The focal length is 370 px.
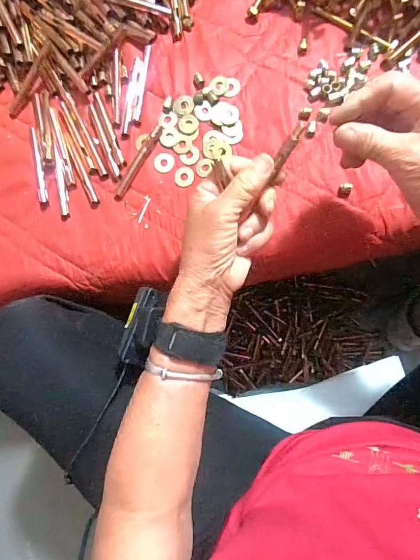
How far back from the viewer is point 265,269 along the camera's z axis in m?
0.392

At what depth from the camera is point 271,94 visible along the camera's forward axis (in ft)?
1.303

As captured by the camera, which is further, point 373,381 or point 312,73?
point 373,381

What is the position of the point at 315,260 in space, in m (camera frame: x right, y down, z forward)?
(0.116, -0.021, 0.403)

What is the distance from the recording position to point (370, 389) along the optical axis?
1.539ft

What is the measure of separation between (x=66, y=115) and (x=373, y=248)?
0.371 meters

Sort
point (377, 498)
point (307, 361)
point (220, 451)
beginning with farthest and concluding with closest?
point (307, 361) > point (220, 451) > point (377, 498)

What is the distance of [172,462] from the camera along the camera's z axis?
0.296m

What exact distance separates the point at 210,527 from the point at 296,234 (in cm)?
32.6

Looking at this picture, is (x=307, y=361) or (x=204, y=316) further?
(x=307, y=361)

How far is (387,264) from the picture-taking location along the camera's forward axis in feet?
2.325

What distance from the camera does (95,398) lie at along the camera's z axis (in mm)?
382

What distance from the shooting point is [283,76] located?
402 millimetres

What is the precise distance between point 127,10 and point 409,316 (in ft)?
2.192

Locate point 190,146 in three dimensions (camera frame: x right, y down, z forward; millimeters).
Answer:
(-22, -146, 402)

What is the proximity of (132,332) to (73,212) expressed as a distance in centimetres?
16.3

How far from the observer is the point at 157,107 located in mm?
408

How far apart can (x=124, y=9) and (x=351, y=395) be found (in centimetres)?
53.1

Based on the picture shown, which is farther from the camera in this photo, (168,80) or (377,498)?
(168,80)

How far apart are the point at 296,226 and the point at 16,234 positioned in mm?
306

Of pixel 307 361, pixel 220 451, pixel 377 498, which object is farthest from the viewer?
pixel 307 361

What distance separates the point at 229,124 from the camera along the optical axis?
397 millimetres

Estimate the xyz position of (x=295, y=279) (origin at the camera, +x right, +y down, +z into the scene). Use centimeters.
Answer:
(18.2, -0.2, 77.7)
